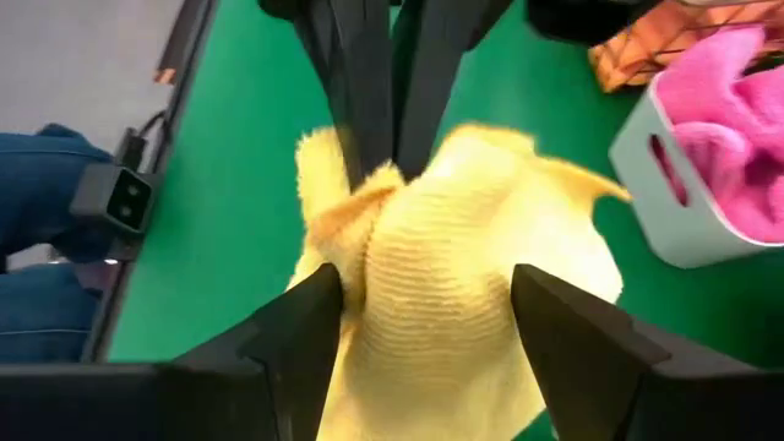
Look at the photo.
How far am I from the yellow towel @ (425, 240), measured at the fingertips? Answer: 2.2 centimetres
